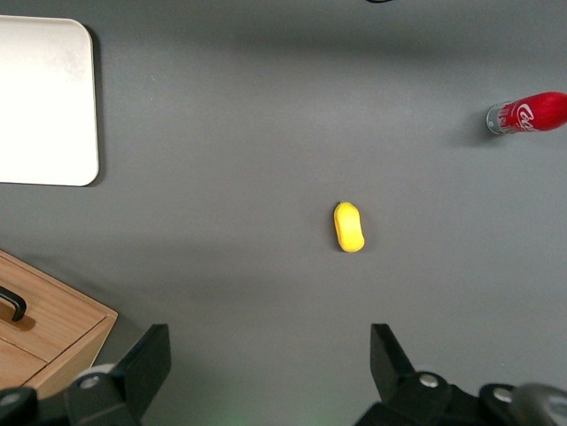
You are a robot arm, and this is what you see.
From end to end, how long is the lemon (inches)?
3.4 inches

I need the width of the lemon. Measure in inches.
1.7 inches

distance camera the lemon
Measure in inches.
21.7 inches

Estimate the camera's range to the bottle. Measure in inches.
18.4 inches

